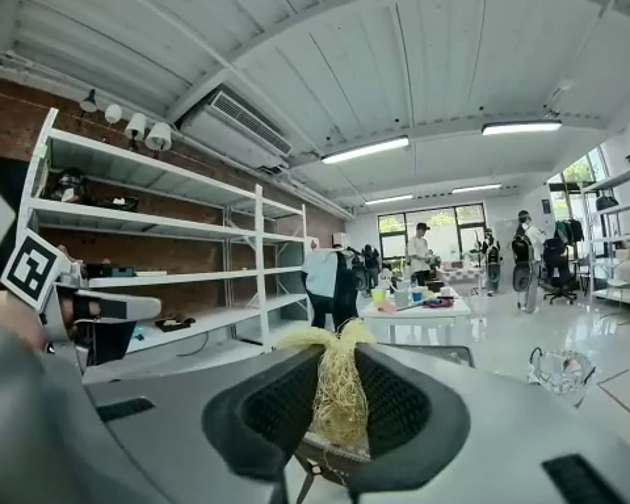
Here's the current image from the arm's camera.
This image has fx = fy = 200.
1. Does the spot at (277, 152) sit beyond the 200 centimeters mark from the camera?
Yes
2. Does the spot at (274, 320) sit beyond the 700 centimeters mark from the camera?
No
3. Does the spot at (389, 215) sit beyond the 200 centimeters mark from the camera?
Yes
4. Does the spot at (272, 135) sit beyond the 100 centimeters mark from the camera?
Yes
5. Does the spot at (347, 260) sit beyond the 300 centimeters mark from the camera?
No
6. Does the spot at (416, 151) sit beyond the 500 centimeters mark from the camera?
No
